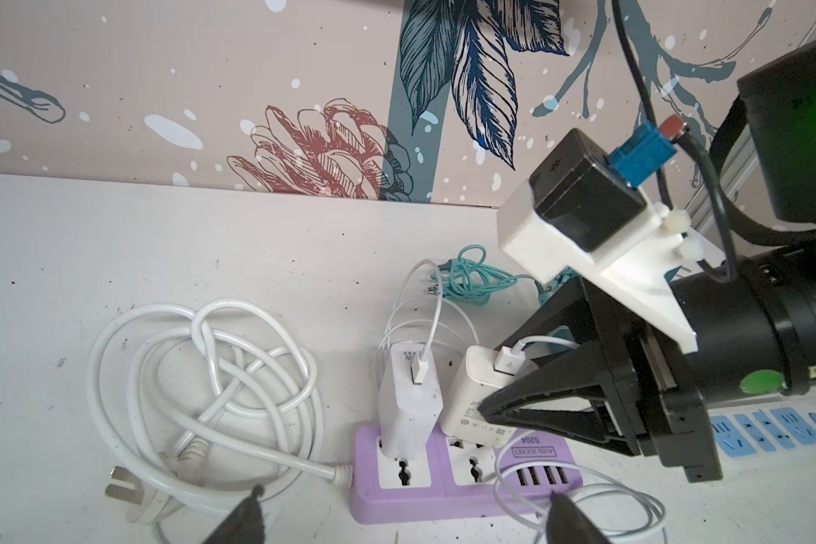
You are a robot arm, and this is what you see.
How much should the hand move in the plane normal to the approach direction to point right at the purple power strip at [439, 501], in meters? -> The gripper should go 0.024 m to the right and 0.124 m down.
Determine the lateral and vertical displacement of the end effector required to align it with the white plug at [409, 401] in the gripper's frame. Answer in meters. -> To line the gripper up with the white plug at [409, 401] in its own frame, it should move 0.005 m to the right and 0.060 m down.
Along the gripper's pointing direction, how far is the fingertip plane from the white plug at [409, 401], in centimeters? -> That'd be 10.7 cm.
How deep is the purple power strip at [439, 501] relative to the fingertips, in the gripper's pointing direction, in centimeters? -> I'd say 9.3 cm.
